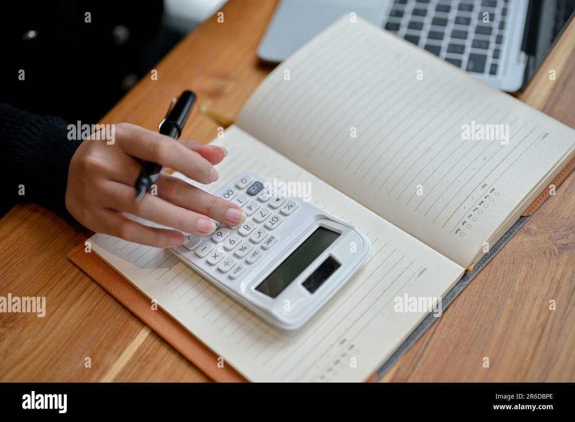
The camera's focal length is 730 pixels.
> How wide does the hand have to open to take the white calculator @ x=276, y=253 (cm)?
approx. 8.3 cm
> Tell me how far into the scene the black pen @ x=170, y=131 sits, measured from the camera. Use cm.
approx. 53.1 cm
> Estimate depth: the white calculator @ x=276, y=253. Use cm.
approx. 49.1 cm
